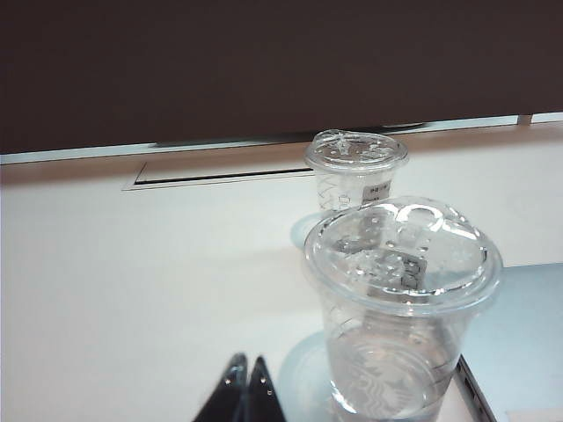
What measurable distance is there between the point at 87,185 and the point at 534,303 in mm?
586

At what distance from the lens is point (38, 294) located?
1.253 feet

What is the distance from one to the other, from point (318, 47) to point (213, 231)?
35.0 centimetres

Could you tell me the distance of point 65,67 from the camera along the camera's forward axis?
1.980 feet

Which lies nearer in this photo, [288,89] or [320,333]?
[320,333]

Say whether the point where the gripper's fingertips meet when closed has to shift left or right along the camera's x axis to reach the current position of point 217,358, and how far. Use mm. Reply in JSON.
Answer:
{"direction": "left", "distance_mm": 45}

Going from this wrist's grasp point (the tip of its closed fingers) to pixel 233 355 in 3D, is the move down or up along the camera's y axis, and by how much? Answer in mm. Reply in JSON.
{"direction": "down", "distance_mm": 72}

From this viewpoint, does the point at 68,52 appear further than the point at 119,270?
Yes

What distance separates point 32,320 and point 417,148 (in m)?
0.595

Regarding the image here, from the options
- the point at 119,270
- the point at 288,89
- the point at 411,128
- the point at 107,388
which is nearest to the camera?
the point at 107,388

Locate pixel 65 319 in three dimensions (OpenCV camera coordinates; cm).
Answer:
(-19.4, 9.4, 34.9)

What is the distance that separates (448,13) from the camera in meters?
0.620

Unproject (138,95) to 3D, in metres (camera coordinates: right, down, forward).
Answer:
(-0.239, -0.185, 0.636)

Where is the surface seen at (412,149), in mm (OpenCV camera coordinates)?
(211, -108, 685)

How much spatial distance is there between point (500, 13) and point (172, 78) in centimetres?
52.3

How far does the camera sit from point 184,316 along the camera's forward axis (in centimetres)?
34.7

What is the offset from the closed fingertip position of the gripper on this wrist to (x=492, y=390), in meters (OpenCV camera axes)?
(0.134, 0.072, 0.151)

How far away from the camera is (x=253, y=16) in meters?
0.593

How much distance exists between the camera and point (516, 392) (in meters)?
0.244

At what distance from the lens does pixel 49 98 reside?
24.65 inches

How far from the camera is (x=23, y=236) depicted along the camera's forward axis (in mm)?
476

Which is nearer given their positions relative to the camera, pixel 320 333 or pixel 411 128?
pixel 320 333

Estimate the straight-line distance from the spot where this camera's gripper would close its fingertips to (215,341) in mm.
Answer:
240

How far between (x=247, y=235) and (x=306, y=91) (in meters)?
0.313

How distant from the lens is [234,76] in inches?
25.03

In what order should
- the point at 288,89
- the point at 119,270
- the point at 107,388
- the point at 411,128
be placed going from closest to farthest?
the point at 107,388, the point at 119,270, the point at 288,89, the point at 411,128

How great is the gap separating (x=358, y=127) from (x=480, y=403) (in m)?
0.534
